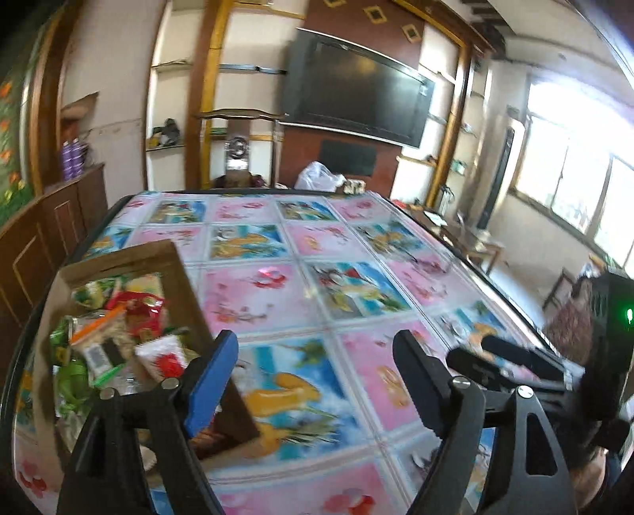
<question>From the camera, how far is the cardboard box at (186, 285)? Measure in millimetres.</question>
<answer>approximately 255 millimetres</answer>
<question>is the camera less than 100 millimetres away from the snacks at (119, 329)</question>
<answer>no</answer>
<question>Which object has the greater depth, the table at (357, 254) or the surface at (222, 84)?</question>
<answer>the surface at (222, 84)</answer>
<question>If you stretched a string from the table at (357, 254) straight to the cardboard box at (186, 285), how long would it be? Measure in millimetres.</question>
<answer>approximately 293 millimetres</answer>
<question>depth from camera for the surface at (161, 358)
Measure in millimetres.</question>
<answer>approximately 146 millimetres</answer>
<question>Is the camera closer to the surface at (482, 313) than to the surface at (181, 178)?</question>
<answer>yes</answer>
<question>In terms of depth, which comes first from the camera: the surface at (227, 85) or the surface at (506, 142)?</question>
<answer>the surface at (227, 85)</answer>
